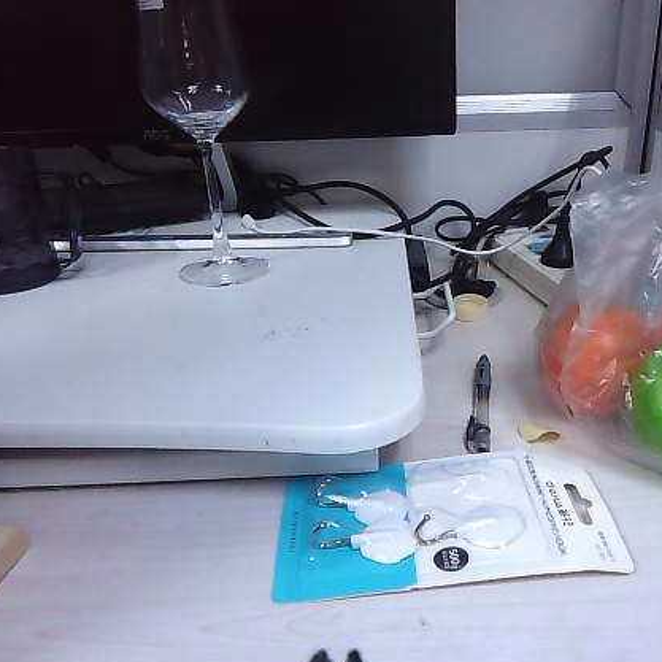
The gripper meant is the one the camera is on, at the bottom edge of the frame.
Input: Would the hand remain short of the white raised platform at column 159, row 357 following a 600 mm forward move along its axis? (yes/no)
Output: no
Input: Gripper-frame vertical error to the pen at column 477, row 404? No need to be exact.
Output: The up/down offset of the pen at column 477, row 404 from the tool axis, in the gripper frame, is 20 cm down.
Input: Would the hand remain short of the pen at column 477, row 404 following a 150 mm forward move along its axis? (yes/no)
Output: yes
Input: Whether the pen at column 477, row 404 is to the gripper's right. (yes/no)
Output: yes
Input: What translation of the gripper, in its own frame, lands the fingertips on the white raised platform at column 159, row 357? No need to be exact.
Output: Go 16 cm to the left, 15 cm down and 33 cm forward.
